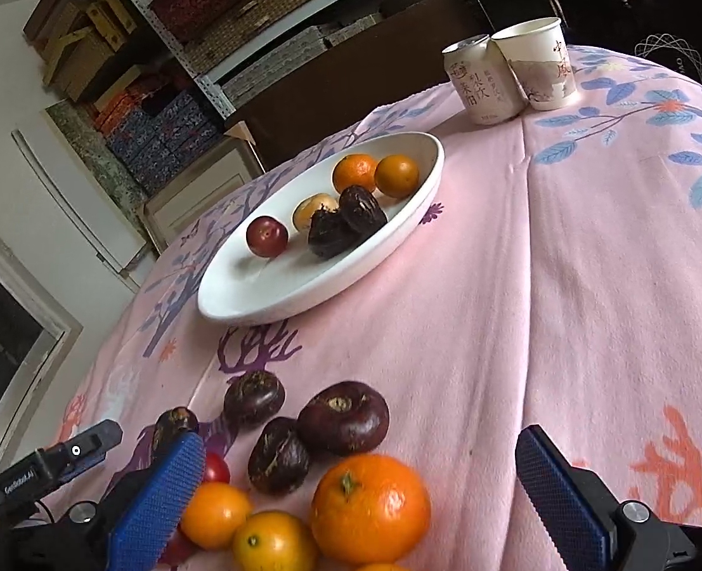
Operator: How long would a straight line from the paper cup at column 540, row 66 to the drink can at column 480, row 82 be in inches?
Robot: 2.5
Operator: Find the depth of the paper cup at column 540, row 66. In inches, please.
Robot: 11.3
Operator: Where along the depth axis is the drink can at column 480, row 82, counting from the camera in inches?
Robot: 13.1
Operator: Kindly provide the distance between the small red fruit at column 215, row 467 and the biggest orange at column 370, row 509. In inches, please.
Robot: 4.7
